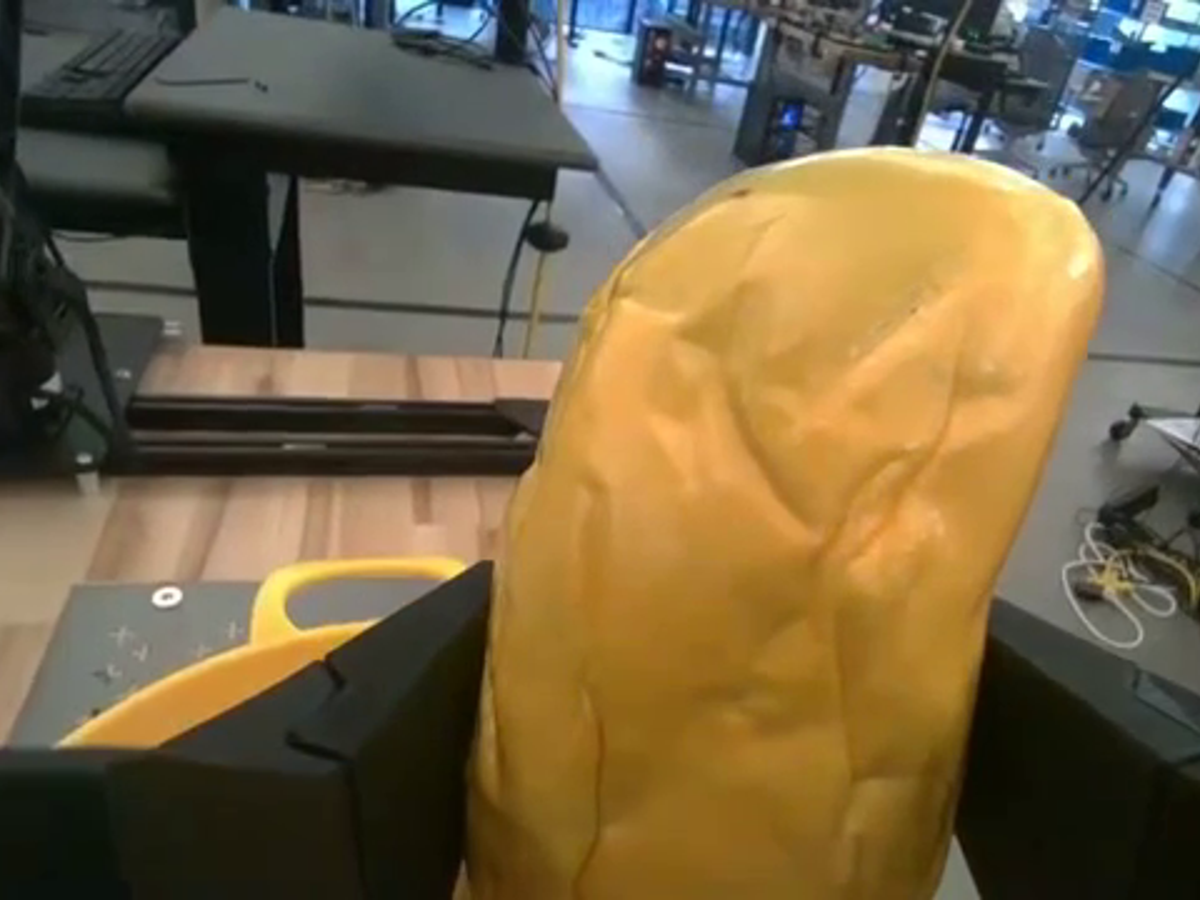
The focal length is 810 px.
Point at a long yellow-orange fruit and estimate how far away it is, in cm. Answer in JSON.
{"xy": [773, 498], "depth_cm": 7.2}
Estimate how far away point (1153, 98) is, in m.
5.242
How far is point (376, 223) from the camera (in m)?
3.331
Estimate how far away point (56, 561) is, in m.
0.470
